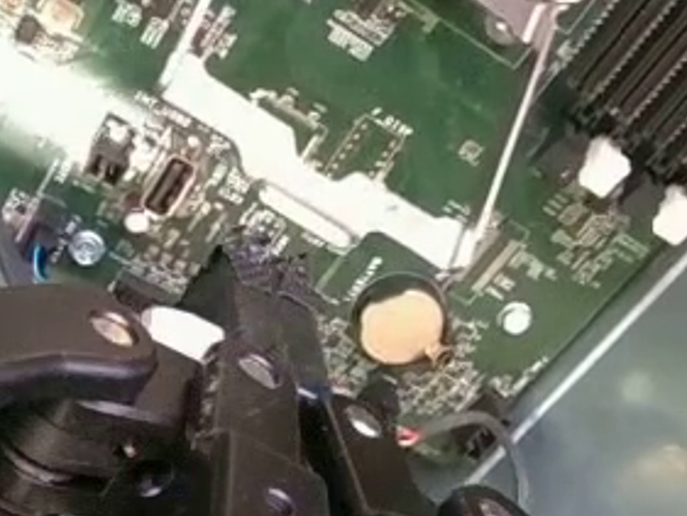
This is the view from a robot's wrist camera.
> Say the depth of point x=404, y=118. (Unit: m) Return JSON.
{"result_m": 0.211}
> the depth at point x=209, y=292? (Unit: m) Return JSON.
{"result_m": 0.157}
> If I'm looking through this camera, how far away is point x=370, y=8? (Unit: m) Return JSON.
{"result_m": 0.199}
